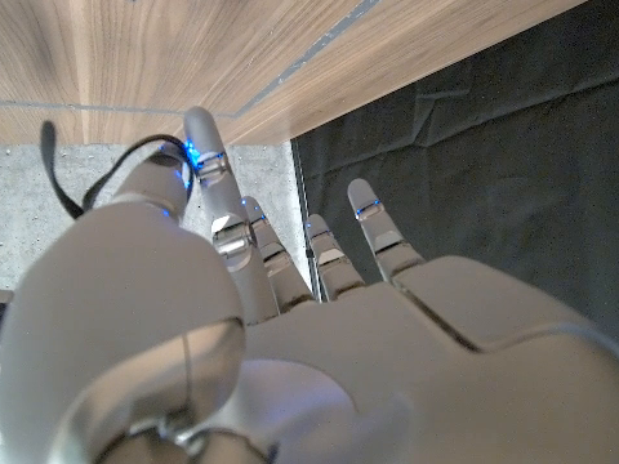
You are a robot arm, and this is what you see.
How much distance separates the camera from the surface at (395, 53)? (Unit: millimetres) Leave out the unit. 427
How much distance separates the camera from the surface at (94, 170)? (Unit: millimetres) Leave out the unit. 580
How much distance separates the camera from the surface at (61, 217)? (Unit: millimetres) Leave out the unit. 543
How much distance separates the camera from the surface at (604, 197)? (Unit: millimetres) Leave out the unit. 435
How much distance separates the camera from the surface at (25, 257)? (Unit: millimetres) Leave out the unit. 505
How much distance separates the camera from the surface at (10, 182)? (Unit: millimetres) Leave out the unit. 492
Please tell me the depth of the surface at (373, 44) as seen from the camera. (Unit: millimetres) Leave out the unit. 390
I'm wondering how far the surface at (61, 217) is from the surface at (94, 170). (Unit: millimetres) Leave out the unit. 117
